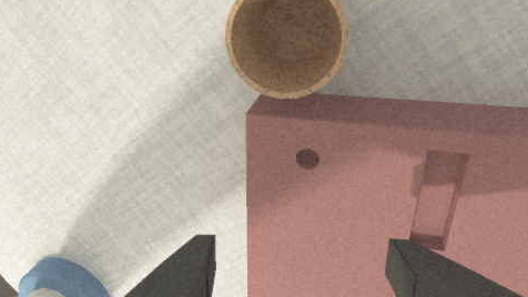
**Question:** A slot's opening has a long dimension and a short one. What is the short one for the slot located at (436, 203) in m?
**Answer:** 0.016m

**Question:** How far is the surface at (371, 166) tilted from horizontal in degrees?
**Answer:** 0°

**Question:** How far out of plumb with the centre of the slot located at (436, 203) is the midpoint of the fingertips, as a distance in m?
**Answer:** 0.056m

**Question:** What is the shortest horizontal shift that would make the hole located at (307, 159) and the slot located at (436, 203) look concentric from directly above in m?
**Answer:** 0.060m

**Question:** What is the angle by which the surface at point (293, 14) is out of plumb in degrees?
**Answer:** 90°

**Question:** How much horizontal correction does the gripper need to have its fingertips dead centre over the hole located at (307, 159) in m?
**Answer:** 0.019m

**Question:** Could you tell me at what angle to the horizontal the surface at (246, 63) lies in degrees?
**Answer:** 86°

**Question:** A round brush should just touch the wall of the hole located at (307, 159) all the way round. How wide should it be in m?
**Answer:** 0.011m

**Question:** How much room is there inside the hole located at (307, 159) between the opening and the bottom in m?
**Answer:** 0.006m

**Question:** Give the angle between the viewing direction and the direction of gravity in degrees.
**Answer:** 29°

